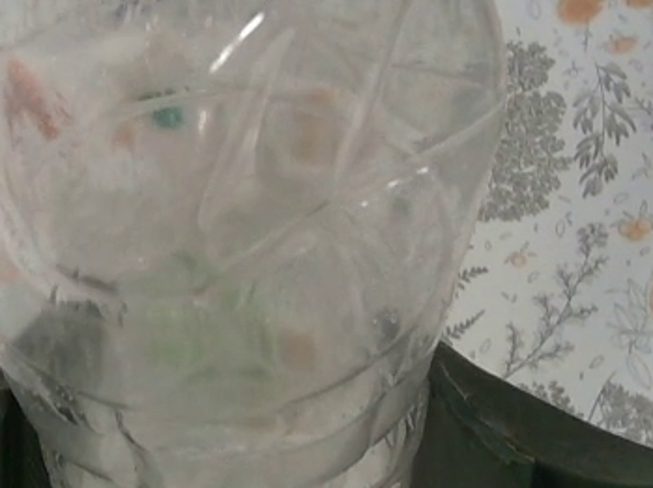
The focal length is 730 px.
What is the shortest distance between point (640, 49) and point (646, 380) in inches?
9.11

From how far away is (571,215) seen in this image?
46.9 centimetres

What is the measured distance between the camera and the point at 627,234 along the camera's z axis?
1.479 ft

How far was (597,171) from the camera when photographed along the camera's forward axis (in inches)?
18.87

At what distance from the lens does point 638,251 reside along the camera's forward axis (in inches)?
17.48

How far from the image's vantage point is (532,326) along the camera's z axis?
0.442 m

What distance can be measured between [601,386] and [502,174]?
0.153 metres

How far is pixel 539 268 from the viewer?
45.9cm

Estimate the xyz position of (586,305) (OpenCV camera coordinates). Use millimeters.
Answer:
(146, 35, 438)

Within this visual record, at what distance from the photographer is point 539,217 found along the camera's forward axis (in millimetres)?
476

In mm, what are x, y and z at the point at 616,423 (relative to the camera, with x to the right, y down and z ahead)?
(148, 92, 401)

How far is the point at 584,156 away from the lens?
0.487m

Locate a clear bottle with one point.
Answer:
(199, 189)
